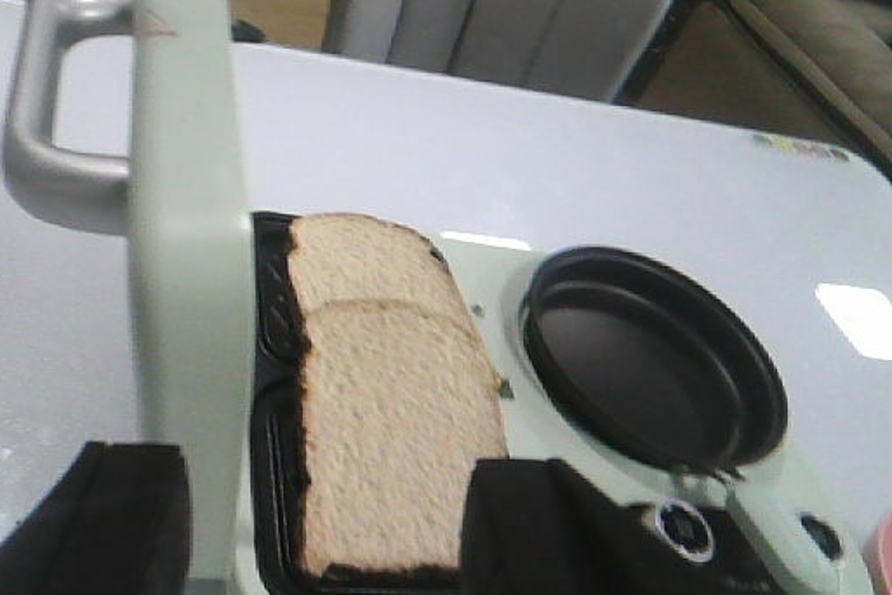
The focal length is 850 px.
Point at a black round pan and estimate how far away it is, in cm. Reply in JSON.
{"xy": [642, 357], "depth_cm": 53.4}
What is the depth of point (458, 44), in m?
1.31
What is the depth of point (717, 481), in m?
0.47
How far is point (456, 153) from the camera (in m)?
0.74
